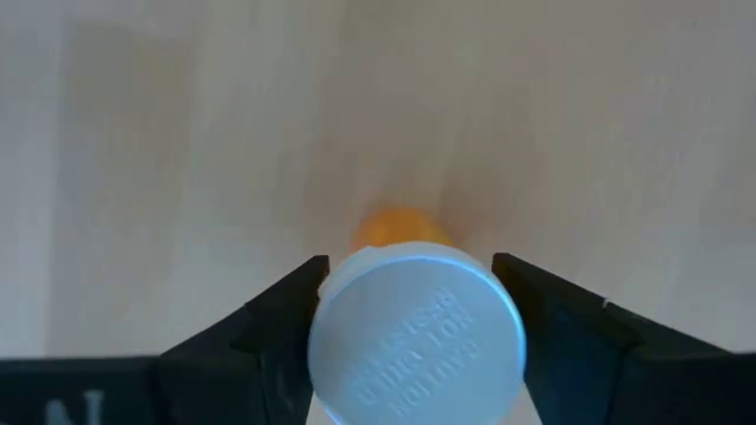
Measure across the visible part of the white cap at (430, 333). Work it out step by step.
Real size ≈ 4.4 cm
Endpoints: (311, 333), (523, 333)
Size in pixels = 523 - 311 = 212 px
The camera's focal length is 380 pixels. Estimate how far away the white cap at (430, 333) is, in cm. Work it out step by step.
Depth = focal length * real size / size in pixels = 380 * 4.4 / 212 = 7.9 cm
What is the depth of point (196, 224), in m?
0.146
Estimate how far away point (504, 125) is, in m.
0.134
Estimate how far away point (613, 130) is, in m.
0.133
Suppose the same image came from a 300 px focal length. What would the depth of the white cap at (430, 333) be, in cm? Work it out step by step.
Depth = focal length * real size / size in pixels = 300 * 4.4 / 212 = 6.2 cm
